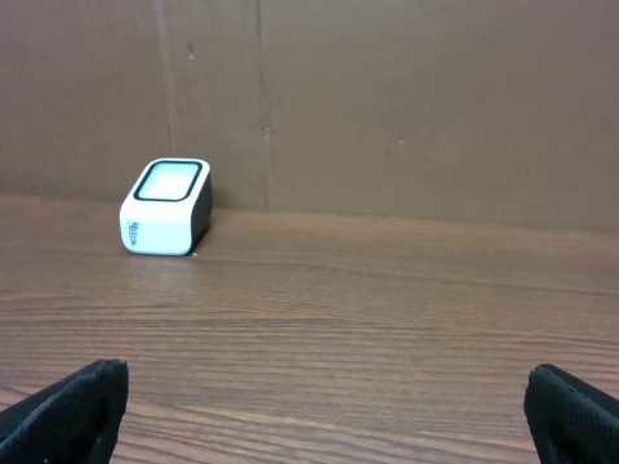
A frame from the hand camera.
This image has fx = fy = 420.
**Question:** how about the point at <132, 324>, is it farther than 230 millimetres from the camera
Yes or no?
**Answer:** Yes

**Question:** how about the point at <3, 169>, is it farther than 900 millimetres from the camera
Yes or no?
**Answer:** No

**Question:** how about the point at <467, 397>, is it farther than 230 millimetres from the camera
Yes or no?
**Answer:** Yes

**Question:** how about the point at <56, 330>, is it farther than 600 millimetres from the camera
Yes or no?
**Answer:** No

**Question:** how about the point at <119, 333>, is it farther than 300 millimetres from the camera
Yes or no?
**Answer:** Yes

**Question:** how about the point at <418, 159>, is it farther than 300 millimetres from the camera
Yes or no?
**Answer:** Yes

